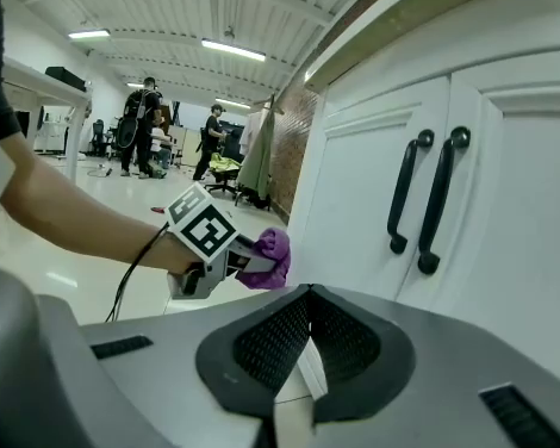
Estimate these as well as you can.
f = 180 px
> In this picture, how far from the camera is the handles @ <437, 199> (centimetres)? Number only.
9.6
> Hey, which is nearer the camera, the point at <368, 134> or the cloth @ <272, 248>?
point at <368, 134>
> camera to the point at <156, 169> distance pls
Measure in centimetres. Number only.
290.0
> Find the distance between the cloth @ <272, 248> and the handles @ <437, 199>. Measure in centimetres. Number only.
26.4
> How far back from the lens is the point at <261, 349> (centimetres)? Number only.
7.4
> From the camera, how far is the point at <418, 76> (centimetres)? Number only.
11.8
> Distance between the point at <156, 169> and the point at <387, 186> please
Measure in centimetres. Number only.
370.0
